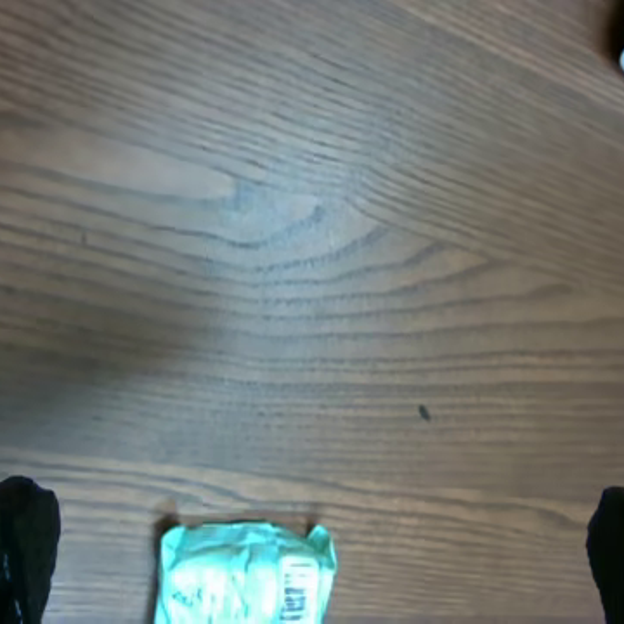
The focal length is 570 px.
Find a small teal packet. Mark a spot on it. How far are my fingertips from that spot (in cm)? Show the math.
Where the fingertips would meet: at (310, 513), depth ≈ 9.5 cm
Small teal packet: at (247, 572), depth ≈ 23.7 cm
Ahead = object depth − fingertip depth = 23.7 − 9.5 = 14.2 cm
Right of the fingertips ≈ -2.8 cm
Down from the fingertips ≈ 7.6 cm
Straight-line distance = √(ahead² + right² + down²) = √(14.2² + (-2.8)² + 7.6²) = 16.3 cm
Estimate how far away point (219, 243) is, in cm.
23.0
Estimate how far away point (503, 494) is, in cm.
30.8
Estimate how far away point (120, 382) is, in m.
0.226
